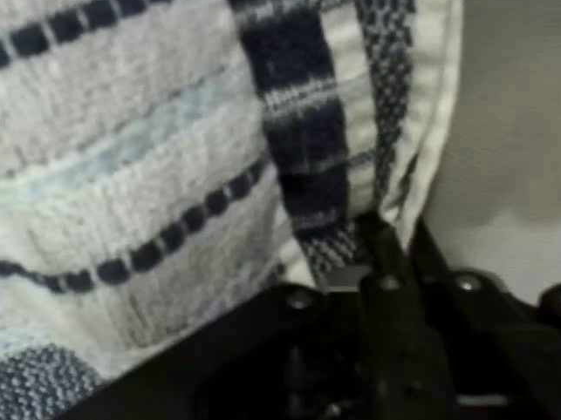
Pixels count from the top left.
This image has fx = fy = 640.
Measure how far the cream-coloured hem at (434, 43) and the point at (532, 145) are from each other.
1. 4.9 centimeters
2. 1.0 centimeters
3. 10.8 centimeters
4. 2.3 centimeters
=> 1
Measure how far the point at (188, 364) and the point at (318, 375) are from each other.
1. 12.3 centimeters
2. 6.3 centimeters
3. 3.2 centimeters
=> 3
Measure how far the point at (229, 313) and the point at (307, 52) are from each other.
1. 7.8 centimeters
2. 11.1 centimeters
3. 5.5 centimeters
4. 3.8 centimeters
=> 3
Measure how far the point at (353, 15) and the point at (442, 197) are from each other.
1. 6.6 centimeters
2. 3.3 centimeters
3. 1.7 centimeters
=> 1
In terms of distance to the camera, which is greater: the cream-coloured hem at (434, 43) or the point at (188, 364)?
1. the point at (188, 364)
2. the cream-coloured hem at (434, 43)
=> 2
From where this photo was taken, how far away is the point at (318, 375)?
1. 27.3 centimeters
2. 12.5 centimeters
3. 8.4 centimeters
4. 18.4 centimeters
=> 2
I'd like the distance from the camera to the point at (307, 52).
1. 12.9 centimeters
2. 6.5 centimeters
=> 1
